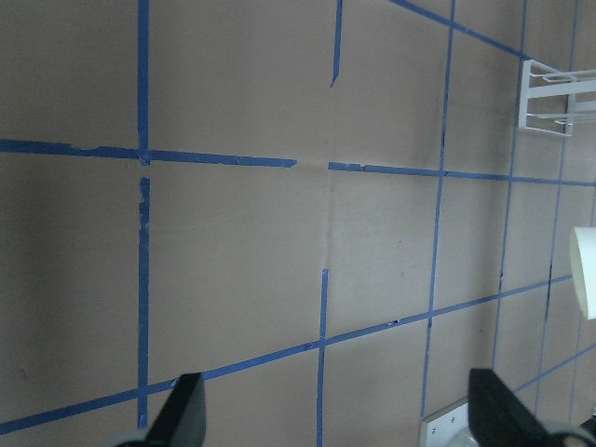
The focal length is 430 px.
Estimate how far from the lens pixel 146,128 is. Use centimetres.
about 41.6 cm
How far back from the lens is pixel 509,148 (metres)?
about 0.854 m
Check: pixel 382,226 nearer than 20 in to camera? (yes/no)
no
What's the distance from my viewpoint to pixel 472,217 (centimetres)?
about 79.3 cm
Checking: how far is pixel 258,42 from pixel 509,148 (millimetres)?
about 595 mm
